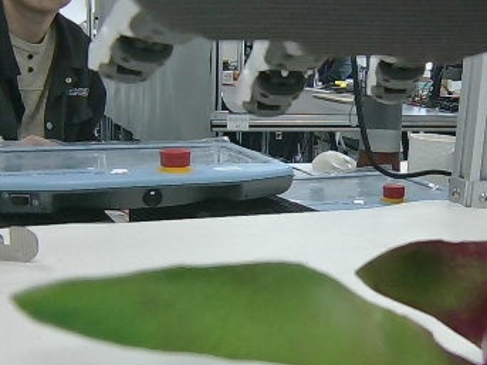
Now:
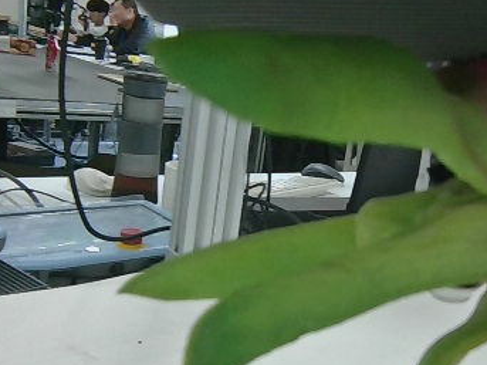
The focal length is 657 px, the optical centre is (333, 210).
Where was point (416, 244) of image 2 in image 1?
moved
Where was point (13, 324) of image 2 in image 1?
[325, 229]
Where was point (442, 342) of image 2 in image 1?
moved
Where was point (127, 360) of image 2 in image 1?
hidden
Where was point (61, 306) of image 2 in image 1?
[362, 219]
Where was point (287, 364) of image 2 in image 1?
out of view
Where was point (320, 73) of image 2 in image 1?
moved
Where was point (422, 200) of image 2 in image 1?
moved
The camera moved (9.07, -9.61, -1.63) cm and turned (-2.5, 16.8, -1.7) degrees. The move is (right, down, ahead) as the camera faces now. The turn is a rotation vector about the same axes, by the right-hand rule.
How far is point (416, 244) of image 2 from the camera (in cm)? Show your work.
Match in image 1: it moved, so can't triangulate
Estimated depth ≈ 11.9 cm
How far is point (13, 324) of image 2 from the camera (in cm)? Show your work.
Match in image 1: (325, 229)
Lens distortion: small
Corrected for the turn = (325, 229) rotated by (2.5, -16.8, 1.7) degrees = (126, 197)
Shift in y = 197 − 324 = -127 px
Pixels from centre = 197 − 210 = -13 px
Depth = (focal length × move down − pixels from centre × move ahead) / shift = (657 × (-9.61) − (-13) × (-1.63)) / (-127) = (-6313.77 − 21.19) / (-127) = -6334.96 / (-127) = 49.9 cm
